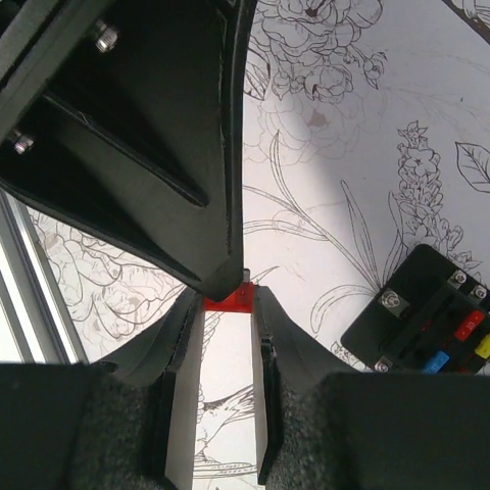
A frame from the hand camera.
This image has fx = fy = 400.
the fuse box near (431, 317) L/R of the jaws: right
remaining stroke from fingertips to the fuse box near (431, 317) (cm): 3.8
